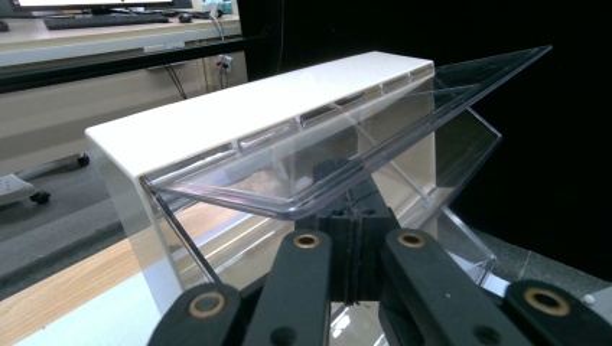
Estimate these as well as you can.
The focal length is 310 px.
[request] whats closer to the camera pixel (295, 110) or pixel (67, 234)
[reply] pixel (295, 110)
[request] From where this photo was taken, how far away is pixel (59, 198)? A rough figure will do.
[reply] 60 in
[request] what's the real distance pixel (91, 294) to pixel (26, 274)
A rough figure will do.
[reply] 43 in
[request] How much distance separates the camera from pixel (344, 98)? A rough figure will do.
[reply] 8 in
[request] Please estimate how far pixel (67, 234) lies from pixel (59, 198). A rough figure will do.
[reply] 12 in
